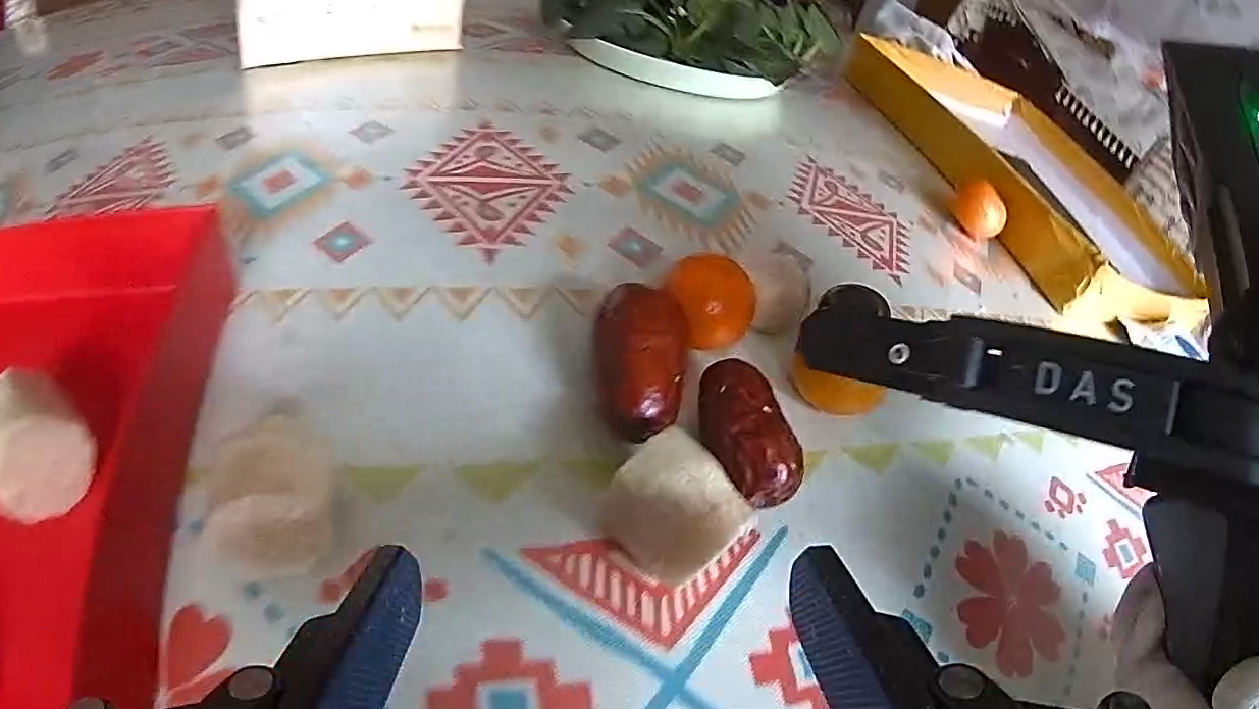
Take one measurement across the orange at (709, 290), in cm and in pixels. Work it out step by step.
Actual size: about 3.2 cm
Edge pixels: (692, 255), (736, 342)
Apparent size = sqrt((736 - 692)^2 + (342 - 255)^2) = 97 px
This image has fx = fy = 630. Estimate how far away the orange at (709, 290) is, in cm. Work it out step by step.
Depth = focal length * actual size / apparent size = 630 * 3.2 / 97 = 20.8 cm
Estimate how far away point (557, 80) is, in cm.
34.3
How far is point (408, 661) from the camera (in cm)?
13.1
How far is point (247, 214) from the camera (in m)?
0.219
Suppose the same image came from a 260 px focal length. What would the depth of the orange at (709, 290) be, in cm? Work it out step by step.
Depth = focal length * actual size / apparent size = 260 * 3.2 / 97 = 8.6 cm
